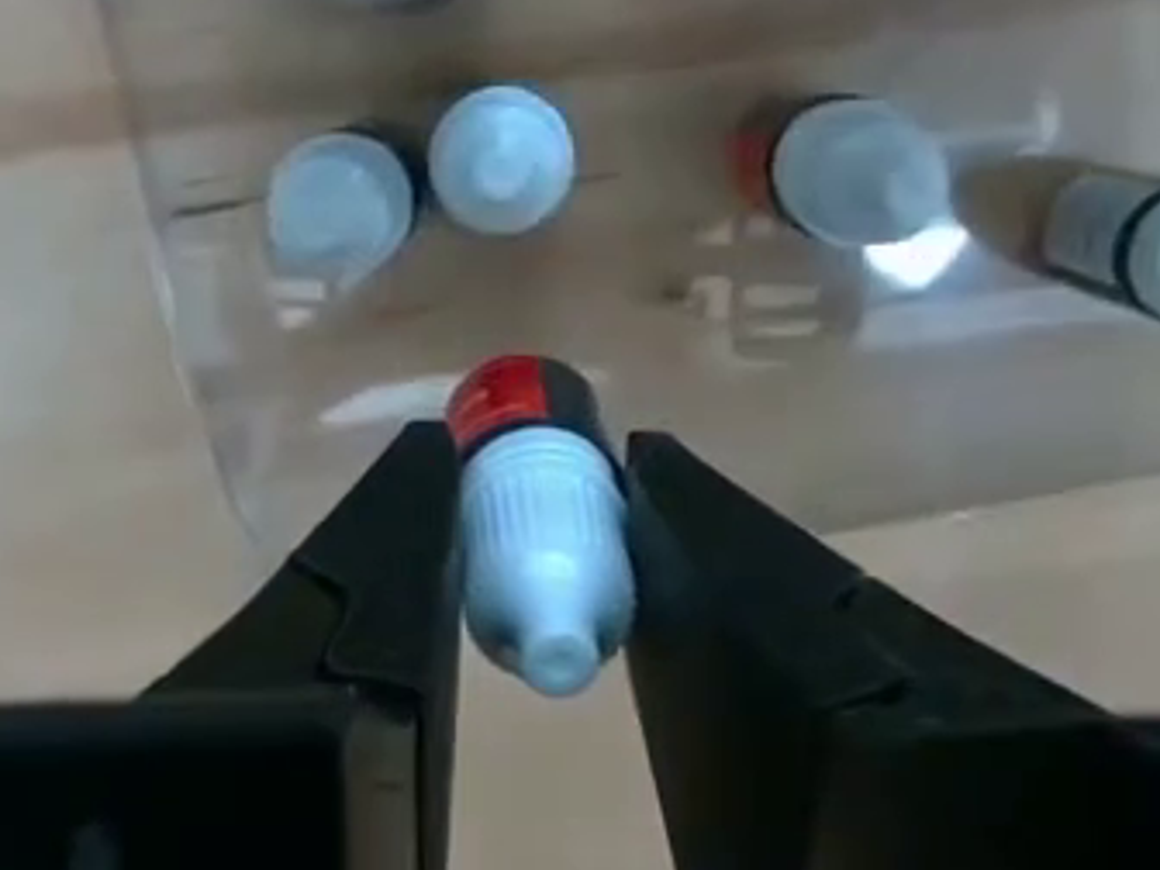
the white cap at (505, 153) width estimate (millimetres):
17
required jaw opening for the small white-capped bottle at (343, 198) (millimetres):
18
camera range to the white cap at (505, 153) (millimetres):
127
